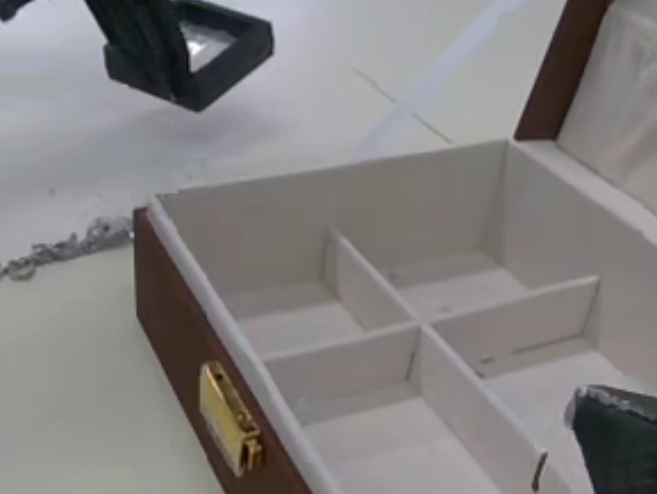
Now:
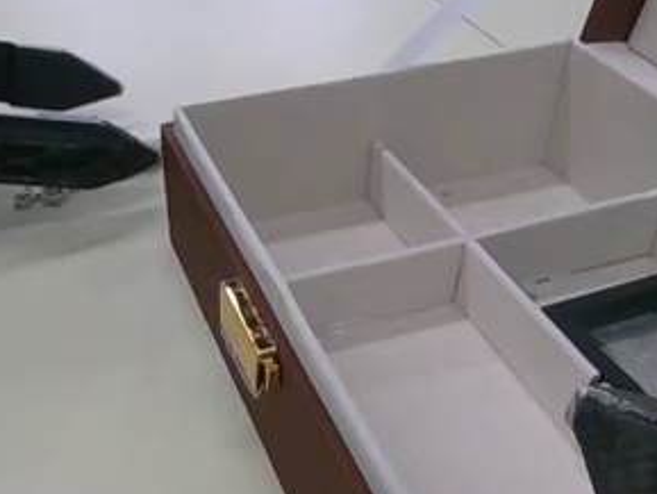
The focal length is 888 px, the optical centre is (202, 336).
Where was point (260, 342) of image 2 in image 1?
[243, 424]
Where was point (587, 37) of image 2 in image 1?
[521, 135]
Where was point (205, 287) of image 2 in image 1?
[181, 368]
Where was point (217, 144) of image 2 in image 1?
[190, 231]
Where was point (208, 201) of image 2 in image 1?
[183, 285]
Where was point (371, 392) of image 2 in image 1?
[337, 467]
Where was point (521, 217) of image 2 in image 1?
[465, 299]
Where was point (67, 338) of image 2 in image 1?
[42, 412]
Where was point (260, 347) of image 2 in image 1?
[244, 429]
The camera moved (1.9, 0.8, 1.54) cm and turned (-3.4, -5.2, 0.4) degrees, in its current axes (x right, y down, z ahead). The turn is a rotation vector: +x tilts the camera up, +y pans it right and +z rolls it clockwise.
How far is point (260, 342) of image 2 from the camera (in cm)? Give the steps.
Match in image 1: (243, 424)
Lens distortion: small
Corrected for the turn = (243, 424) rotated by (3.4, 5.2, -0.4) degrees = (324, 371)
Disparity in x = 324 - 260 = 64 px
Pixels from centre = 324 - 202 = 122 px
Depth = (focal length × move right - pixels from centre × move ahead) / disparity = (888 × 1.9 - 122 × 1.54) / 64 = (1687.2 - 187.88) / 64 = 1499.32 / 64 = 23.4 cm
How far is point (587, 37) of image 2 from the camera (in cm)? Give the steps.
Match in image 1: (521, 135)
Lens distortion: too large to triangulate
Depth by eye ≈ 34.3 cm
